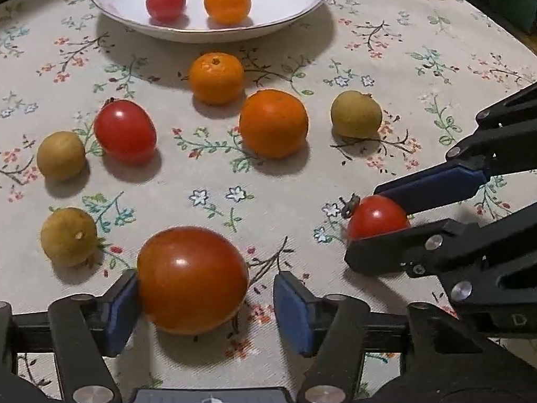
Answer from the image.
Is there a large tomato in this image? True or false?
True.
